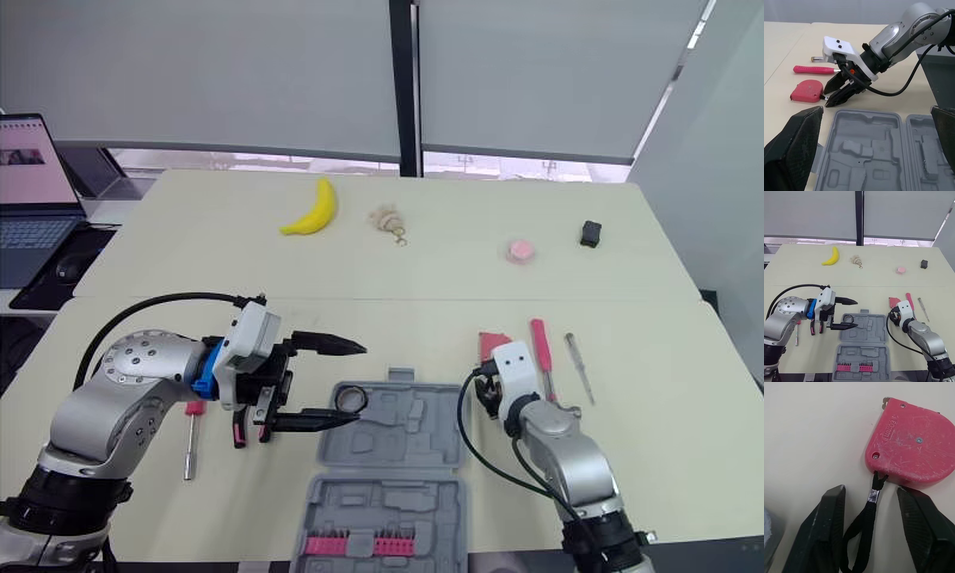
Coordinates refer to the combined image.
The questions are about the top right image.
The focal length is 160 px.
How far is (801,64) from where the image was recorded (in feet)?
1.390

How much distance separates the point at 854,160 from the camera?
22.8 cm

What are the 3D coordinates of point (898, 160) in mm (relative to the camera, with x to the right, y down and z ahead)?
(58, 96, 229)

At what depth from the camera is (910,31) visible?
22.9 cm

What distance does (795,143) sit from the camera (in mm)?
63

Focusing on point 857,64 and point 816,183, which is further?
point 857,64

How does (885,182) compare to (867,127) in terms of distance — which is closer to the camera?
(885,182)

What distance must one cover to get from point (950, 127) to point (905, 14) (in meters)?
0.217

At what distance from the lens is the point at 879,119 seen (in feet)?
0.921

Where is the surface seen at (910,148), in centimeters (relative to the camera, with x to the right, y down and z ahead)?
(7.7, 8.0, 23.3)

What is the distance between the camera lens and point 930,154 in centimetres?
22.6

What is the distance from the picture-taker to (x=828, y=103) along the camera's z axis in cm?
30.6

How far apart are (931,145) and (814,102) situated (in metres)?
0.228

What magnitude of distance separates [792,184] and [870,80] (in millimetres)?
229

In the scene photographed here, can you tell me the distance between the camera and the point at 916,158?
0.731 ft

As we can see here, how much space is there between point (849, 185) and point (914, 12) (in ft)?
0.848

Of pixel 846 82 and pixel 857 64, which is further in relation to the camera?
pixel 846 82
